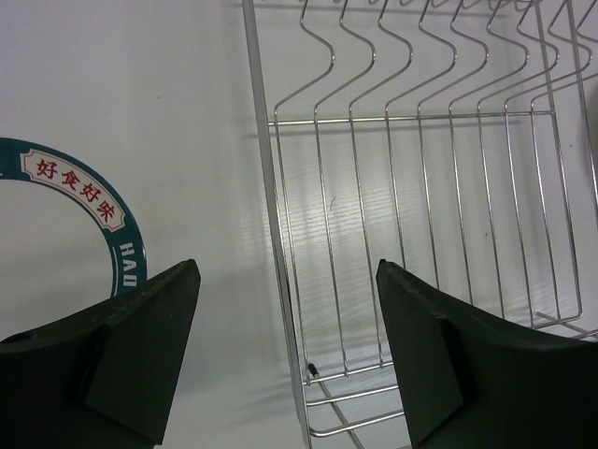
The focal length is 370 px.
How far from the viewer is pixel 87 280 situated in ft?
0.838

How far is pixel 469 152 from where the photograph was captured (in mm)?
344

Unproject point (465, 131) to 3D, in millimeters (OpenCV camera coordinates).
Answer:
(154, -88, 344)

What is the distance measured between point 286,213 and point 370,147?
0.313 feet

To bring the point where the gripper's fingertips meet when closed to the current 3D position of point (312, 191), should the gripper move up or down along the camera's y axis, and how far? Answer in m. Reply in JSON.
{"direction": "up", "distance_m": 0.046}

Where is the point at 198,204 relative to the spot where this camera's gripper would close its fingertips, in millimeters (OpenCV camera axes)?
(-72, -34, 129)

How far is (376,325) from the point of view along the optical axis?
1.015 ft

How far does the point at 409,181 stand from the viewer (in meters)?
0.325

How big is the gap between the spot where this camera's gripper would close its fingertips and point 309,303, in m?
0.154

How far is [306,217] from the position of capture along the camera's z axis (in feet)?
0.982

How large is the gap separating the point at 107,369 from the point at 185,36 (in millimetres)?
274

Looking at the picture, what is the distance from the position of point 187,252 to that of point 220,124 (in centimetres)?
10.2

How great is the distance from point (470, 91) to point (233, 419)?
1.166ft

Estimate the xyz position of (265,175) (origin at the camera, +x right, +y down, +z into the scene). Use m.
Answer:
(-0.029, -0.039, 0.289)

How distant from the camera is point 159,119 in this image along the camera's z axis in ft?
0.899

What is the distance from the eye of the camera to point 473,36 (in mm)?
353

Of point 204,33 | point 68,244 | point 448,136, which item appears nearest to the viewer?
point 68,244

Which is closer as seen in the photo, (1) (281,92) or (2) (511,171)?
(1) (281,92)

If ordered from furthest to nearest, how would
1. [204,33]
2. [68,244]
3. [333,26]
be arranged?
1. [333,26]
2. [204,33]
3. [68,244]

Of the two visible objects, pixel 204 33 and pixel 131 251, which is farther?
pixel 204 33

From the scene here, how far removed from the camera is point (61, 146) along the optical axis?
256 millimetres

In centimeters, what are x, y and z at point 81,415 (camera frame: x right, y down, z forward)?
(-4.3, 3.7, 7.1)

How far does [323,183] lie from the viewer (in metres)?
0.304

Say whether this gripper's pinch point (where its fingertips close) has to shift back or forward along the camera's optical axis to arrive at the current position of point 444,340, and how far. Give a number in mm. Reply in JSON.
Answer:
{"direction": "back", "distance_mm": 67}

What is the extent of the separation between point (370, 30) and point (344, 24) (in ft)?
0.082

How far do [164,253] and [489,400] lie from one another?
246mm

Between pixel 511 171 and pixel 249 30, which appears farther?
pixel 511 171
